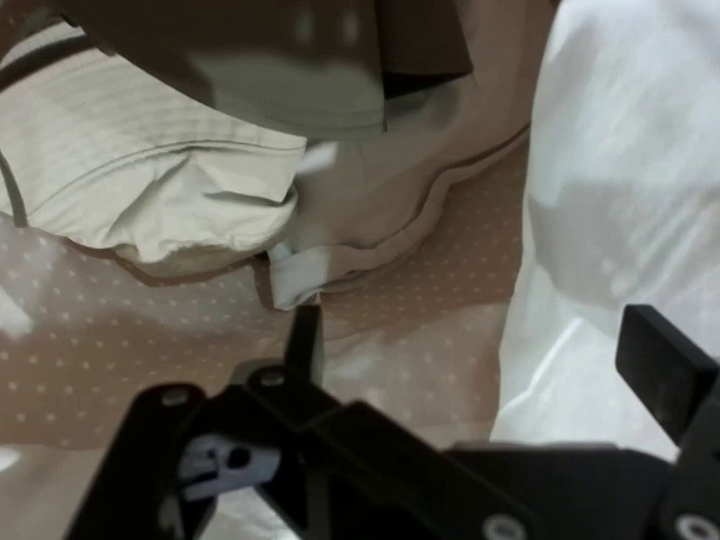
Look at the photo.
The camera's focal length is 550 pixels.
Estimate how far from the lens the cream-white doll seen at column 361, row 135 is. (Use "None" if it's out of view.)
None

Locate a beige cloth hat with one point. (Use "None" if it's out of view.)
column 150, row 187

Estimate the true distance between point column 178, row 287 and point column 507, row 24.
11.2 inches

